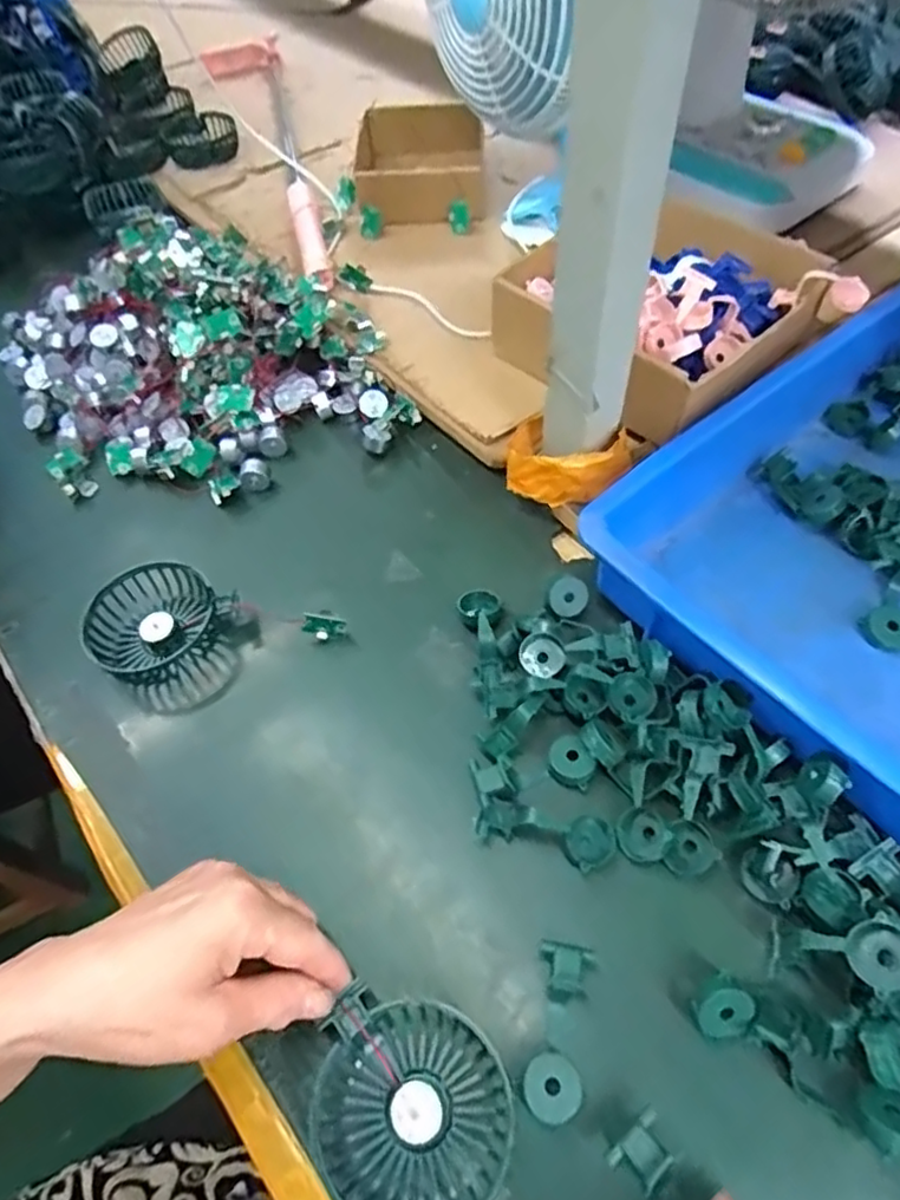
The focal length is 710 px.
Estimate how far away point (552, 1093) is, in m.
0.328
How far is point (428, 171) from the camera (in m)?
0.740
